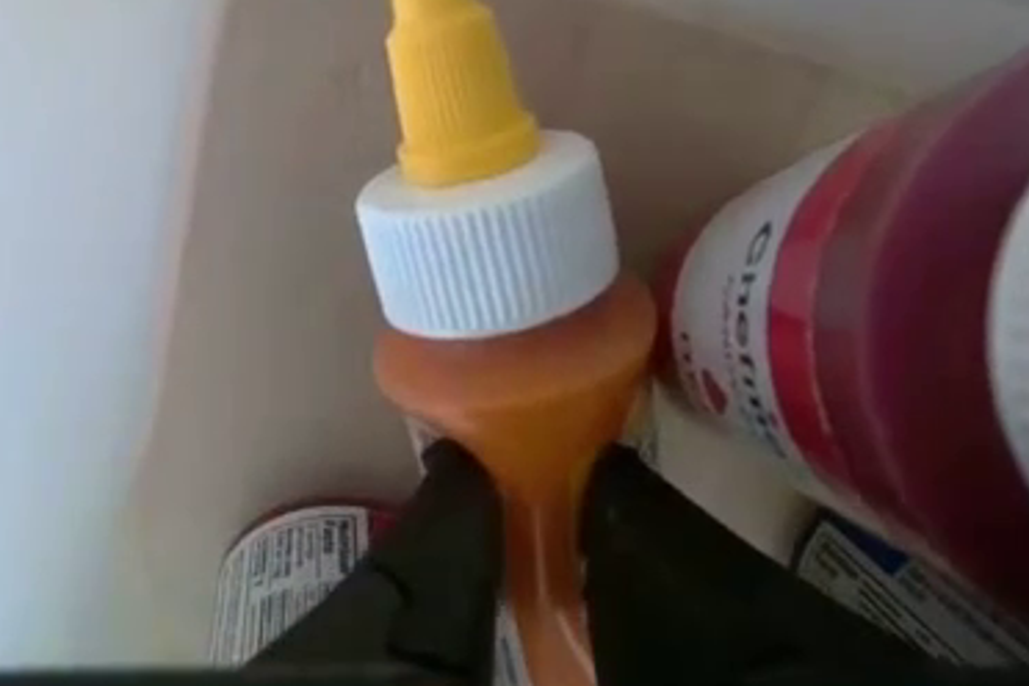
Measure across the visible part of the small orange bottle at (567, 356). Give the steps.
True size ≈ 2.9 cm
Endpoints: (409, 416), (655, 323)
Size in pixels = sqrt((655 - 409)^2 + (416 - 323)^2) = 263 px
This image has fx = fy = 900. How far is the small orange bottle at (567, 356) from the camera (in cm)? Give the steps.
Distance = focal length * true size / size in pixels = 900 * 2.9 / 263 = 9.9 cm
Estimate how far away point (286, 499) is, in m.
0.130
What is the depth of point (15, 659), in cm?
14.1
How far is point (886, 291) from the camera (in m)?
0.065
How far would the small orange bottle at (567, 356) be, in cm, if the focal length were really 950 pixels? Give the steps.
Distance = focal length * true size / size in pixels = 950 * 2.9 / 263 = 10.5 cm
